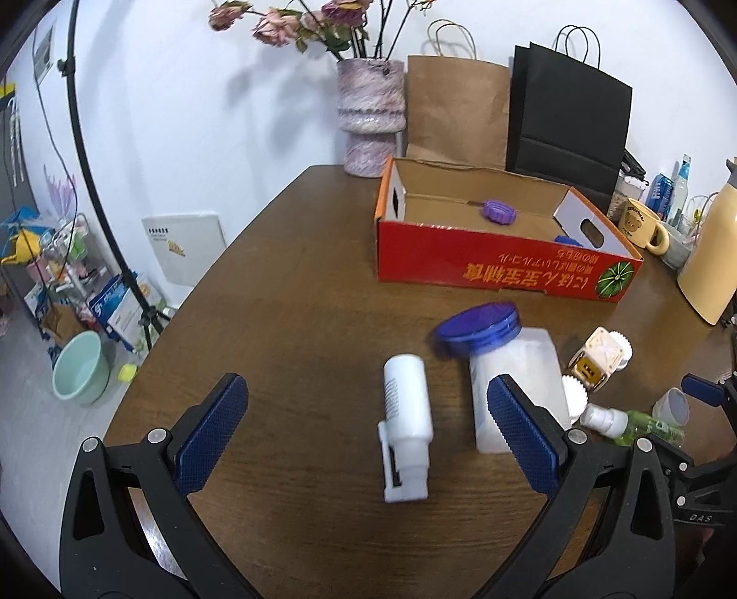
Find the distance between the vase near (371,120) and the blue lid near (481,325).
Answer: 41.6 cm
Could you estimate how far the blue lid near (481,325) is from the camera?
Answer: 18.0 cm
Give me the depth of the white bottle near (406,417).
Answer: 15.6 cm
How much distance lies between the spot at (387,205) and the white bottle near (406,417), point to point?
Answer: 20.7 cm
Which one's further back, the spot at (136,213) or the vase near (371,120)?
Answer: the spot at (136,213)
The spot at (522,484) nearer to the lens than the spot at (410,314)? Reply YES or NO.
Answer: YES
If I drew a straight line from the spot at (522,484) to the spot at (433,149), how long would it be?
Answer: 55.5 cm
